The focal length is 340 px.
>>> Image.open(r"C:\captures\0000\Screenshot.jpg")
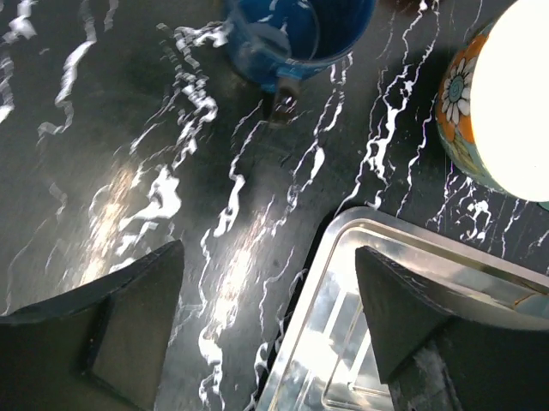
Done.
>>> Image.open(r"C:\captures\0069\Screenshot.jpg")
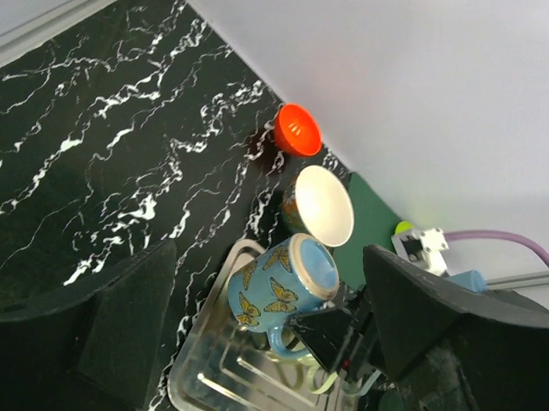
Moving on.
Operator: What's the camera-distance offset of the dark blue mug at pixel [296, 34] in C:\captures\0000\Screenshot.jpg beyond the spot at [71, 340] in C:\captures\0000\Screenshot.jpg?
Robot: Just about 0.202 m.
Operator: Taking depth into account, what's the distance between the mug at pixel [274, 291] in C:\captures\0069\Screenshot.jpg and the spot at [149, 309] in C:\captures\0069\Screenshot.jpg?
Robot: 0.260 m
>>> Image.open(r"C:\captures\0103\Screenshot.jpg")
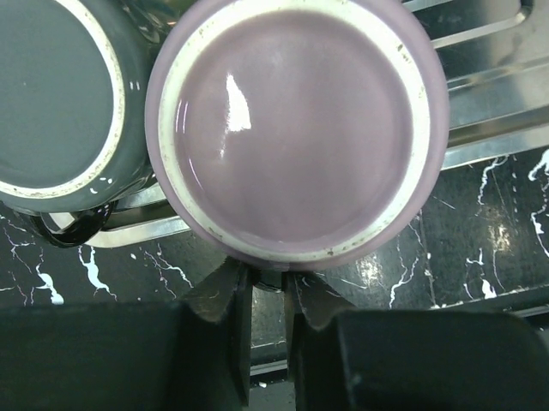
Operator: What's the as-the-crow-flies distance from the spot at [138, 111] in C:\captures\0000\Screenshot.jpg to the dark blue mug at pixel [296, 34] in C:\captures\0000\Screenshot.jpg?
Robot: Around 0.139 m.
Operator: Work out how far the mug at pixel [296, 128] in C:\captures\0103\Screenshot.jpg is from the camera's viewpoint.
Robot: About 0.088 m from the camera.
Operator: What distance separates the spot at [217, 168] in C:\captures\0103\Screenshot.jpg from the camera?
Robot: Somewhere near 0.093 m.
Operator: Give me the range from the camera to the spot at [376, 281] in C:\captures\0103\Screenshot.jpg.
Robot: Somewhere near 0.208 m.
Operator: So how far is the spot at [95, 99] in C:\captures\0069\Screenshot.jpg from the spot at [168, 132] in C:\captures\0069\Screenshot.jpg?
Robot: The distance is about 0.109 m.
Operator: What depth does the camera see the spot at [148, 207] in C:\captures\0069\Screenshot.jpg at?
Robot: 0.466 m or so.
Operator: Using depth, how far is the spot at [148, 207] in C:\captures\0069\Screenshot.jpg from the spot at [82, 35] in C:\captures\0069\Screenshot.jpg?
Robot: About 0.273 m, straight-line.
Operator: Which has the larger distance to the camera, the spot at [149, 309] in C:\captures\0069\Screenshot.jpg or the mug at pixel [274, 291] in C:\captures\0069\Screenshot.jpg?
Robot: The mug at pixel [274, 291] in C:\captures\0069\Screenshot.jpg, by depth.
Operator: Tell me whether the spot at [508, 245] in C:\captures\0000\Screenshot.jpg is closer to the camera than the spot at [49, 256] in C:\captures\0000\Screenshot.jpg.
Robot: no
